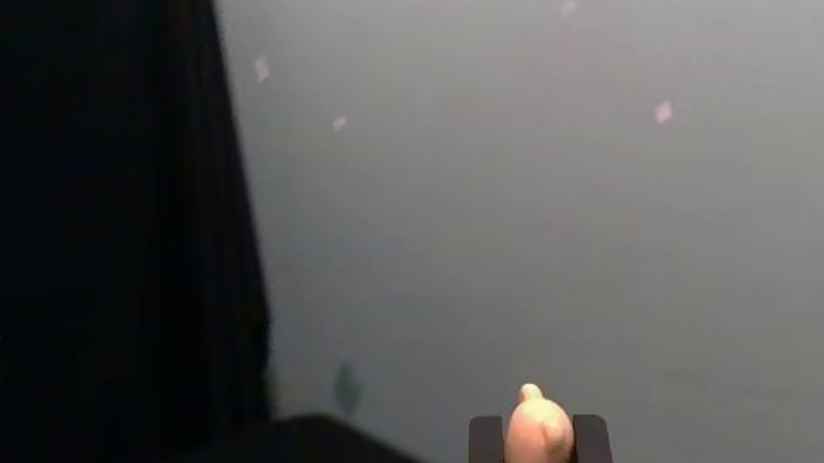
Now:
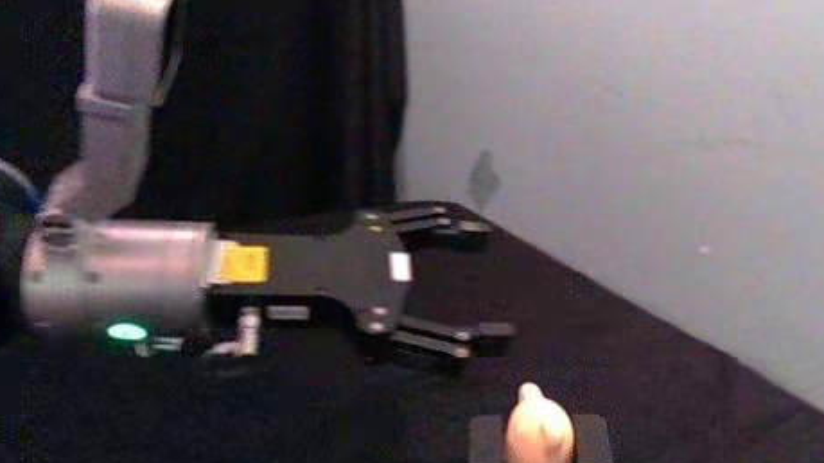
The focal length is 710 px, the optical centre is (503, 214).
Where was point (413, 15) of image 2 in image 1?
[266, 239]
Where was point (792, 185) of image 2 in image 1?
[595, 379]
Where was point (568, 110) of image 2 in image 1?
[409, 322]
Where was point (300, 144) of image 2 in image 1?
[165, 377]
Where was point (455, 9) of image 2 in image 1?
[301, 234]
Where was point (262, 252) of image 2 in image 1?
out of view
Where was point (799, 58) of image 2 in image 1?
[578, 272]
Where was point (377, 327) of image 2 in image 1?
out of view
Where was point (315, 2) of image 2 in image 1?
[168, 240]
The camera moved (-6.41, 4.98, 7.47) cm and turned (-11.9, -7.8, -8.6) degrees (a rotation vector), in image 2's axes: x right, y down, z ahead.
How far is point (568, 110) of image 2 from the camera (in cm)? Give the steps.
In image 1: (409, 322)
Lens distortion: small
With the camera's turn undone = (409, 322) rotated by (11.9, 7.8, 8.6) degrees = (503, 166)
Disparity in x = 503 - 568 = -65 px
Pixels from centre = 503 - 503 = 0 px
Depth = (focal length · move right - pixels from centre · move ahead) / disparity = (710 · (-6.41) - 0 · 7.47) / (-65) = (-4551.1 - 0) / (-65) = -4551.1 / (-65) = 70.0 cm
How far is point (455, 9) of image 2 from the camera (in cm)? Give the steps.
In image 1: (301, 234)
Lens distortion: small
With the camera's turn undone = (301, 234) rotated by (11.9, 7.8, 8.6) degrees = (410, 64)
Disparity in y = 64 - 9 = 55 px
Pixels from centre = 64 - 214 = -150 px
Depth = (focal length · move down - pixels from centre · move ahead) / disparity = (710 · 4.98 - (-150) · 7.47) / 55 = (3535.8 - (-1120.5)) / 55 = 4656.3 / 55 = 84.7 cm
